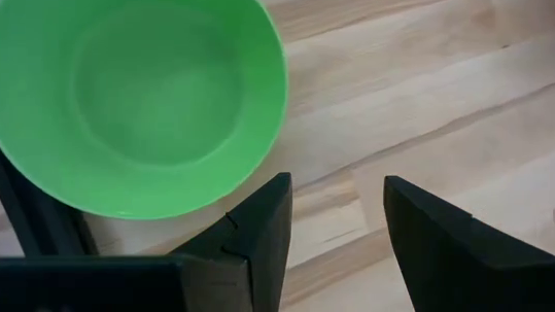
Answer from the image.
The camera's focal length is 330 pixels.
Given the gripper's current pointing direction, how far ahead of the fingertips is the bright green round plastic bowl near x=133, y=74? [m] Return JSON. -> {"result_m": 0.086}
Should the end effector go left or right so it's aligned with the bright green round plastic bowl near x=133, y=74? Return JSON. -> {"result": "left"}
